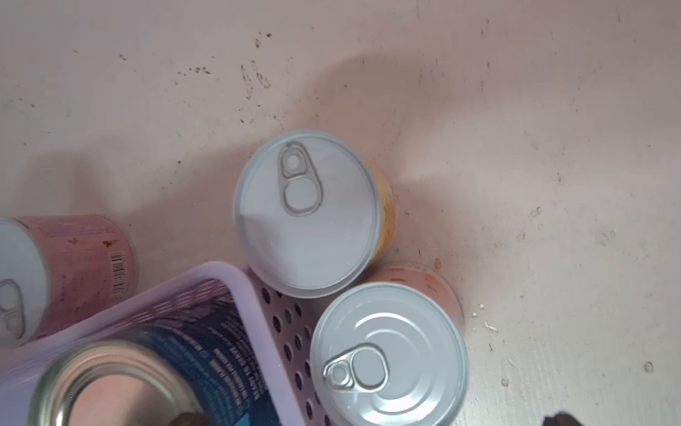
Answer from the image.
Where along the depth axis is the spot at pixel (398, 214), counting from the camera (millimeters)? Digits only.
223

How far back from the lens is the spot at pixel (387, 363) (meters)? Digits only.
0.166

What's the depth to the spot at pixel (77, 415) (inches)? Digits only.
6.3

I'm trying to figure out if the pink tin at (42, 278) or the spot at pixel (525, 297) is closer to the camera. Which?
spot at pixel (525, 297)

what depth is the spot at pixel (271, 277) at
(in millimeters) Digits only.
183

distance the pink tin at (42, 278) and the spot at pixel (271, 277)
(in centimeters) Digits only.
15.1

